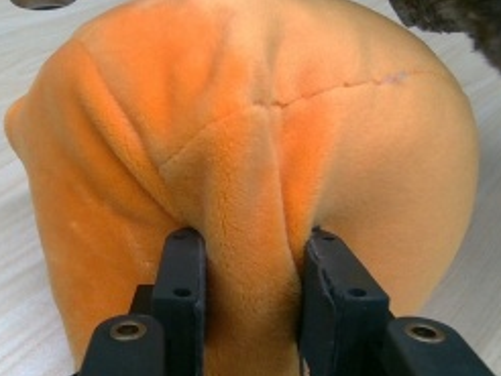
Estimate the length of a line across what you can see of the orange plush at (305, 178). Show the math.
Real span ≈ 12.8 cm
Edge pixels: (46, 253), (475, 130)
Apparent span = sqrt((475 - 46)^2 + (253 - 130)^2) = 446 px
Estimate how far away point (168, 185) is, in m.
0.10
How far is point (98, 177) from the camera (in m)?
0.10
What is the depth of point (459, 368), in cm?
6.1
